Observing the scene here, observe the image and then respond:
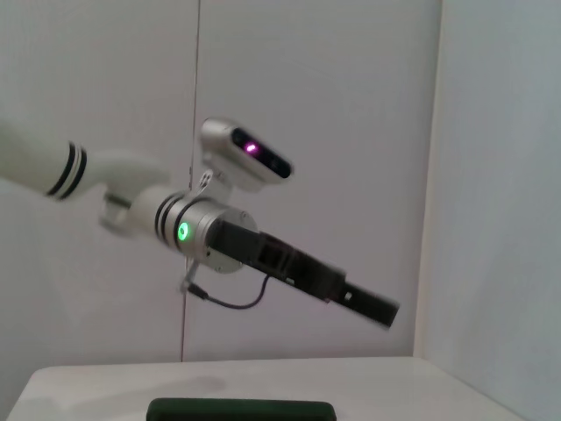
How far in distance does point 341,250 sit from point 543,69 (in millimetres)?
356

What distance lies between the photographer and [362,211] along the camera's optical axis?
799 millimetres

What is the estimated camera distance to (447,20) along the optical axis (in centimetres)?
79.4

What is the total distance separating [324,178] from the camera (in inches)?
30.60

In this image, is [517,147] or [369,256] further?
[369,256]

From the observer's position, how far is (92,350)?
710 mm

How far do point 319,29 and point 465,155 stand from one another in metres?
0.27

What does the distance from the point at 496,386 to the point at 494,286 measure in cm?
12.5

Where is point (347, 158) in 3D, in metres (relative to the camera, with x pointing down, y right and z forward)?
(-0.079, 0.090, 0.784)

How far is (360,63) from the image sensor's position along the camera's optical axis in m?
0.78

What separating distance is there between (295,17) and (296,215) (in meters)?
0.28

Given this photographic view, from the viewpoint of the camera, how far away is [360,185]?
2.605ft

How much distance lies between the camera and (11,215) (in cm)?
67.3

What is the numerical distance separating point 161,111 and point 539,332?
1.761 feet

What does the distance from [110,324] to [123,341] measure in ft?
0.10

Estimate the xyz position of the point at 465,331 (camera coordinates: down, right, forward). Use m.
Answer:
(0.163, 0.243, 0.727)

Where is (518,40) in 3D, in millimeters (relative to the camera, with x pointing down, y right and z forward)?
(-212, 287, 662)

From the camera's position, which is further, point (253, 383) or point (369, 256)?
point (369, 256)

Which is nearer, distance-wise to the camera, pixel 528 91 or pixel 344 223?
pixel 528 91

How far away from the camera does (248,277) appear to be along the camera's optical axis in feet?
2.50

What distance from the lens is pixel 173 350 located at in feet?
2.42
